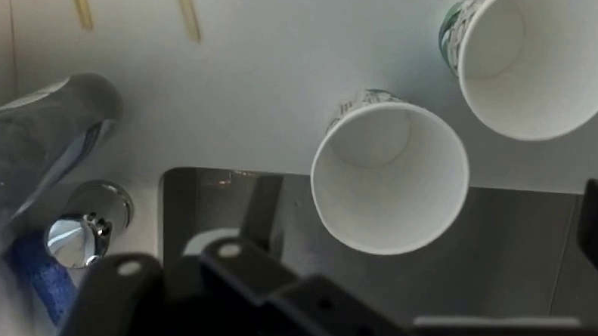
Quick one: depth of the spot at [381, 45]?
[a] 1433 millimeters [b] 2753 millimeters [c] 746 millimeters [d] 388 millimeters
[d] 388 millimeters
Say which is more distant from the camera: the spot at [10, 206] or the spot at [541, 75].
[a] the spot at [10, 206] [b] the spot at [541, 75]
[b] the spot at [541, 75]
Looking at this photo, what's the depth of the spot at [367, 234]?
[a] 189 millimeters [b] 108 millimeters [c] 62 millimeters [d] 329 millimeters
[d] 329 millimeters
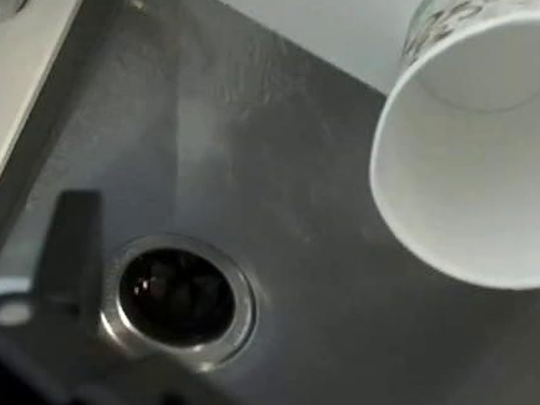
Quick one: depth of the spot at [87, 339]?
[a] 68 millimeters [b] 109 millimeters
[b] 109 millimeters
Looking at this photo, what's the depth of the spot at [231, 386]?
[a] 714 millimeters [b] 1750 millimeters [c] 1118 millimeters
[a] 714 millimeters
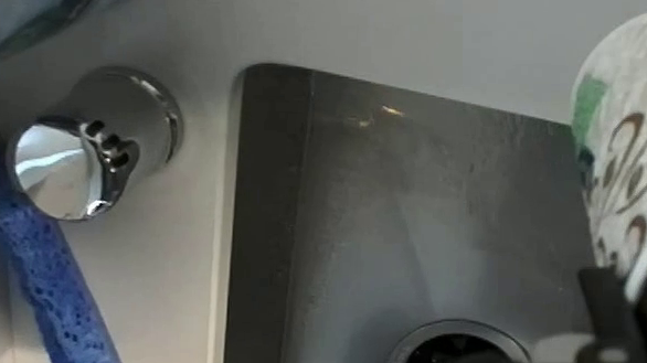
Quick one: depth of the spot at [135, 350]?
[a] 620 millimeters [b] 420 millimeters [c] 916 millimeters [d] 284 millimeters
[b] 420 millimeters
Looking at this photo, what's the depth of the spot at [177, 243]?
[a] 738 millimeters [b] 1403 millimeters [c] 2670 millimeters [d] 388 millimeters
[d] 388 millimeters
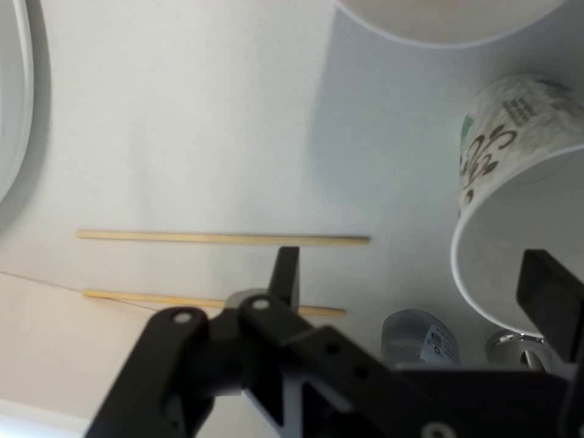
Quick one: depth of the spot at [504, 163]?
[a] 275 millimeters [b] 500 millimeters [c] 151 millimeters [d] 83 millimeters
[c] 151 millimeters
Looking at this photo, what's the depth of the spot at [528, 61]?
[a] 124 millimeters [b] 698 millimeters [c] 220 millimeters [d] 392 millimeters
[c] 220 millimeters
